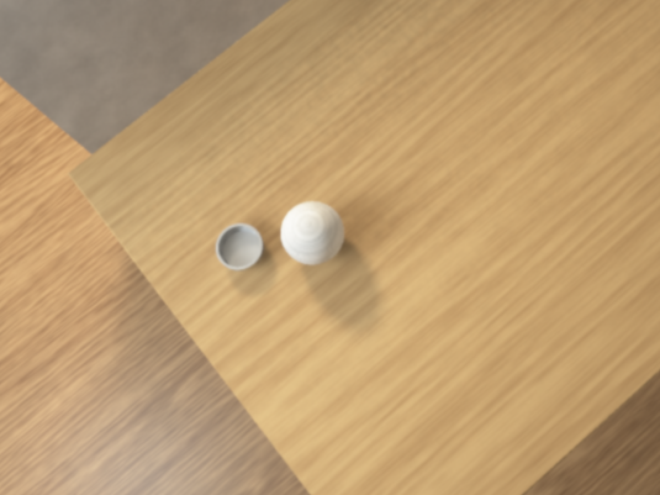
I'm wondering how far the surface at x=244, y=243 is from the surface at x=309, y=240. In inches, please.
4

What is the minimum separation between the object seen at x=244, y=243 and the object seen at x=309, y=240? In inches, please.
1

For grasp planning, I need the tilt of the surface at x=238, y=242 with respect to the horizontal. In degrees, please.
0

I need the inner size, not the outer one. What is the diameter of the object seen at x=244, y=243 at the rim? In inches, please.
2

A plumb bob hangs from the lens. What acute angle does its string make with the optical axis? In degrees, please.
16

